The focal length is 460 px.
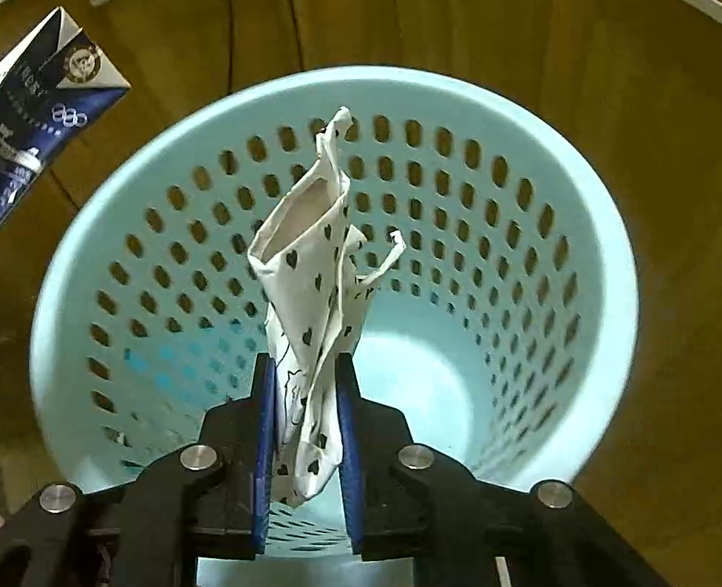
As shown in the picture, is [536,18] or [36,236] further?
[36,236]

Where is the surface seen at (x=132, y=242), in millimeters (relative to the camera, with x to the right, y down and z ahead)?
(-133, -29, 242)

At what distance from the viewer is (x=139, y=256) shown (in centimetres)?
24.8

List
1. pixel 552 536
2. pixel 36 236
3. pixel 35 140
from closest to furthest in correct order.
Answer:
pixel 552 536 → pixel 35 140 → pixel 36 236

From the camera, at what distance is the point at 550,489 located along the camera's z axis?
0.243 feet

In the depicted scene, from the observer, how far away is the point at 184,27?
33.2 cm

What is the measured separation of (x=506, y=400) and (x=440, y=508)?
23.2cm

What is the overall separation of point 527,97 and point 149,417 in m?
0.39

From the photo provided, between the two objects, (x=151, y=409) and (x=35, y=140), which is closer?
(x=35, y=140)

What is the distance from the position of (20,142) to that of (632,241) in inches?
14.20

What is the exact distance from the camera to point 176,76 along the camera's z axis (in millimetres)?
367

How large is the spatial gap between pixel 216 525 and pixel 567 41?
351mm

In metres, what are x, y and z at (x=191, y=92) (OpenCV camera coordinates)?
(-0.161, -0.194, 0.386)

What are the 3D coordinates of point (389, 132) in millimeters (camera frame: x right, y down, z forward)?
(19, -101, 274)

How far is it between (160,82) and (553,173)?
356 millimetres

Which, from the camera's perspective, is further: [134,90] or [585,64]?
[134,90]

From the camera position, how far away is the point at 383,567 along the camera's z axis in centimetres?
11.0

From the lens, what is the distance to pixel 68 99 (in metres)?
0.10

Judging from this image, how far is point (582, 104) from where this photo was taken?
293 millimetres

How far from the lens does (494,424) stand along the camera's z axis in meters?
0.30

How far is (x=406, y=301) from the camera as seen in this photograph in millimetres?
388

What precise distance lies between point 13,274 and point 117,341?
388mm

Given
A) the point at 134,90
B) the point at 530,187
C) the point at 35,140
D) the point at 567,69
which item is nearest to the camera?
the point at 35,140
